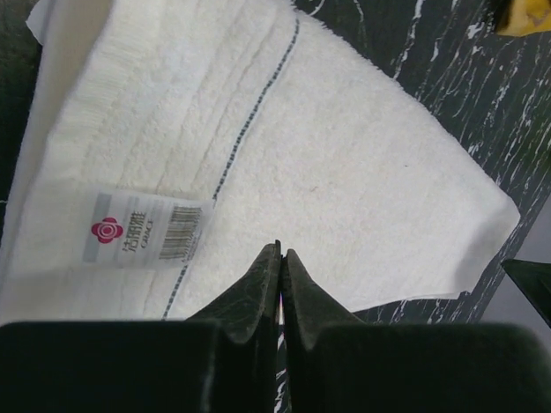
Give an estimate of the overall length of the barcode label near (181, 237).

0.024 meters

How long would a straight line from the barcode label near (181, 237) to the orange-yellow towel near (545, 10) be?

0.316 meters

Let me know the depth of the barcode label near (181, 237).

0.160 meters

